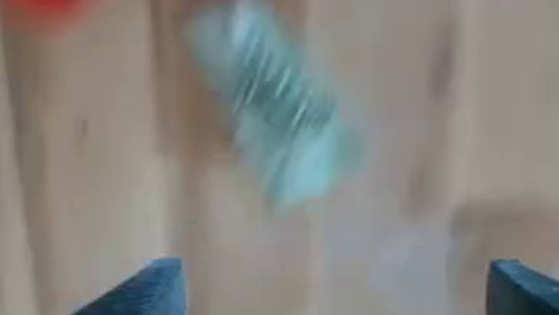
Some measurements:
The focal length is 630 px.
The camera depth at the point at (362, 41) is one hundred eighty-seven millimetres.
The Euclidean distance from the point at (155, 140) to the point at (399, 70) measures seventy-six millimetres.
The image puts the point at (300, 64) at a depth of one hundred eighty-eight millimetres.
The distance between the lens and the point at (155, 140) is one hundred ninety-one millimetres.
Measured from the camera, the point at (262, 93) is one hundred eighty-nine millimetres away.
